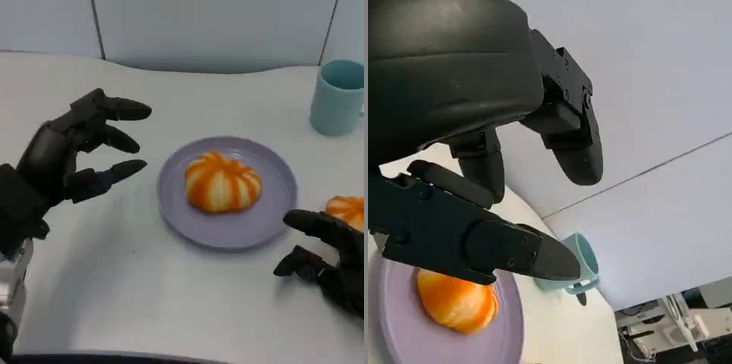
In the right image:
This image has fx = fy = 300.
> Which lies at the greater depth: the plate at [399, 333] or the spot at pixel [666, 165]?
The spot at pixel [666, 165].
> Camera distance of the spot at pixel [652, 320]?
2112 mm.
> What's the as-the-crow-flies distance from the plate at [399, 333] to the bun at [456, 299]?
52 mm.
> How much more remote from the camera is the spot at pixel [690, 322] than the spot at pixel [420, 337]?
1330 mm.
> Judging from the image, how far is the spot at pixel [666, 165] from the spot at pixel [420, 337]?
478 mm.
